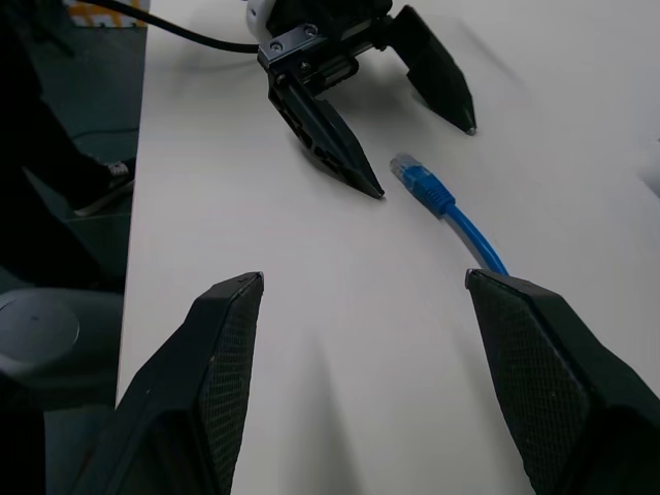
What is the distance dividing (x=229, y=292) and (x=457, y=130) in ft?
0.627

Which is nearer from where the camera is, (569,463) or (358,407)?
(569,463)

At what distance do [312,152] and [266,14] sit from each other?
75 millimetres

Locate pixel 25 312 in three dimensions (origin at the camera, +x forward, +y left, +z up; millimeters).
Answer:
(305, 230, -48)

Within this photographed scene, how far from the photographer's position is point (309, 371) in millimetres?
160

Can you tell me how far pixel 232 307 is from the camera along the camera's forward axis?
0.251 ft

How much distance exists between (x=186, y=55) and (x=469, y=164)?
210 mm

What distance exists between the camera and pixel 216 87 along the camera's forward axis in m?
0.265

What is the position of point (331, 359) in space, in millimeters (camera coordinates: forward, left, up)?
(163, -2, -44)

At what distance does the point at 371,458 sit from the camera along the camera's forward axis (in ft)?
0.465

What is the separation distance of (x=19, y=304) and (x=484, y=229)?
0.335 metres

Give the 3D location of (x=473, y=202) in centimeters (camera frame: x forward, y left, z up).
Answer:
(20.2, -7.3, 2.3)

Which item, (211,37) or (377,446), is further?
(211,37)

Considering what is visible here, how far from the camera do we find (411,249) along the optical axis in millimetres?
190

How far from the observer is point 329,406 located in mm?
153

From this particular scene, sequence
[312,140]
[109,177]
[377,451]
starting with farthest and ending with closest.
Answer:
[109,177], [312,140], [377,451]

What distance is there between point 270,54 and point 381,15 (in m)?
0.066

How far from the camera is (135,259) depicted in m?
0.199

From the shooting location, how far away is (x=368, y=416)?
0.150 meters

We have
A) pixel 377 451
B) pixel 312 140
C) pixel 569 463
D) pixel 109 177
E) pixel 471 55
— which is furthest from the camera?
pixel 109 177

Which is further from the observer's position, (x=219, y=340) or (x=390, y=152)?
(x=390, y=152)

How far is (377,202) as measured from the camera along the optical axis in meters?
0.205

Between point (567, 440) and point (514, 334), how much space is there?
0.021m
